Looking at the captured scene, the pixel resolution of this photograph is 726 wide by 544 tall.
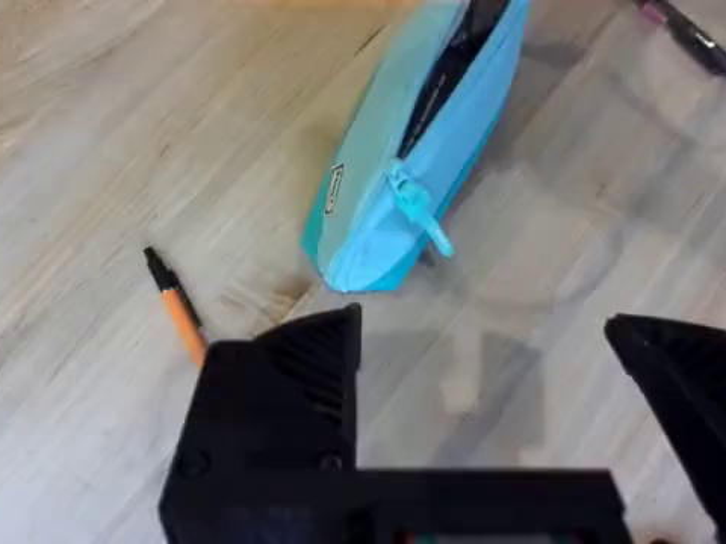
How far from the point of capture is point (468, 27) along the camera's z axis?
0.341 meters

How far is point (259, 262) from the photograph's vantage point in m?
0.388

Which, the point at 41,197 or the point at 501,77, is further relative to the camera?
the point at 41,197

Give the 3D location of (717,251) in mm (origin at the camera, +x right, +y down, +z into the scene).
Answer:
(267, -15, 416)

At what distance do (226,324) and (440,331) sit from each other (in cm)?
14.9

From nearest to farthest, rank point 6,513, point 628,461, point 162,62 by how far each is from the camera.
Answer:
point 6,513 → point 628,461 → point 162,62

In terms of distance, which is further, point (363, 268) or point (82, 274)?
point (82, 274)

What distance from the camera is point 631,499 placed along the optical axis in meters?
0.376

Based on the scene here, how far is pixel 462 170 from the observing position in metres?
0.390

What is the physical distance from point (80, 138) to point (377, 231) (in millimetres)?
236

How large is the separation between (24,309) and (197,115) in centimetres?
17.9

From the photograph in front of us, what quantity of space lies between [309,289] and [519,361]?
0.157m

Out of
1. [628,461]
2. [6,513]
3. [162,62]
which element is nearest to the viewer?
[6,513]

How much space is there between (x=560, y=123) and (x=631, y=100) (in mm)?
63

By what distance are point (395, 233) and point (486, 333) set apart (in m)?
0.108

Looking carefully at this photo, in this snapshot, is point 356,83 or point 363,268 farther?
point 356,83

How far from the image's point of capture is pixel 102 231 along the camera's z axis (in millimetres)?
384

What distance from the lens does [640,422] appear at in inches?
15.21

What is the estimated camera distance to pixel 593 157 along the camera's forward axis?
0.424 meters

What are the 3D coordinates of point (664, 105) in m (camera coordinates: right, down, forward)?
(0.239, -0.132, 0.438)

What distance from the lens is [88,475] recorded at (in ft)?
1.157

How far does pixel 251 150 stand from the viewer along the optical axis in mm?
404

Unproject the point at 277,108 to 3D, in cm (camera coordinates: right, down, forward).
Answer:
(-6.4, -12.2, 41.2)
